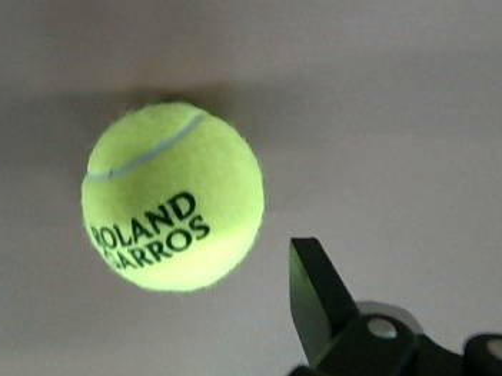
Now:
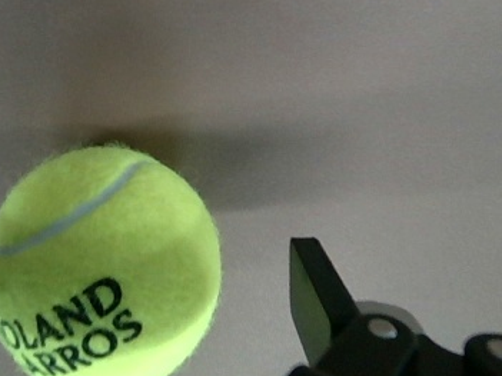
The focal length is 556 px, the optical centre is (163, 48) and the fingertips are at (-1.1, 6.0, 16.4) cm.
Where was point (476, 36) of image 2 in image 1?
[467, 9]
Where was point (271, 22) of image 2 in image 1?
out of view
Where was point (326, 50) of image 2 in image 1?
[342, 23]
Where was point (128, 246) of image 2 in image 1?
[199, 170]
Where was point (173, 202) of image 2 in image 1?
[230, 142]
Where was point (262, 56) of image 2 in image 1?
[291, 29]
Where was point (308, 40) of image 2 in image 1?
[326, 15]
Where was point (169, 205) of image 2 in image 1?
[227, 143]
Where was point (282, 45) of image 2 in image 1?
[306, 19]
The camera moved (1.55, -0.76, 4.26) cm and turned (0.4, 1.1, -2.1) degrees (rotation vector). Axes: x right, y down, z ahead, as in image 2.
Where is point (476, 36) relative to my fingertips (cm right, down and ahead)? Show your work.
Same point in image 1: (467, 9)
Lens distortion: small
Without the rotation = (467, 9) rotated by (-0.4, -1.1, 2.1) degrees = (454, 24)
Disparity in x = 454 - 476 = -22 px
Pixels from centre = 454 - 163 = 291 px
Depth = (focal length × move right - pixels from centre × move ahead) / disparity = (556 × 1.55 - 291 × 4.26) / (-22) = (861.8 - 1239.66) / (-22) = -377.86 / (-22) = 17.2 cm
Right of the camera = (x - centre x) × depth / focal length = (476 - 163) × 17.2 / 556 = 9.7 cm
Down from the camera = (y - centre y) × depth / focal length = (36 - 48) × 17.2 / 556 = -0.4 cm
Offset = (right, down, depth) - fingertips = (9.7, -0.4, 17.2) - (-1.1, 6.0, 16.4) = (10.8, -6.4, 0.8) cm
Between the fingers? no
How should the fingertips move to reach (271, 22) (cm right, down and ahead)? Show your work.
Same point in image 1: out of view, so can't triangulate
Estimated depth ≈ 16.3 cm
Right of the camera = (x - centre x) × depth / focal length = (271 - 163) × 16.3 / 556 = 3.2 cm
Down from the camera = (y - centre y) × depth / focal length = (22 - 48) × 16.3 / 556 = -0.8 cm
Offset = (right, down, depth) - fingertips = (3.2, -0.8, 16.3) - (-1.1, 6.0, 16.4) = (4.3, -6.8, -0.1) cm
Between the fingers? no
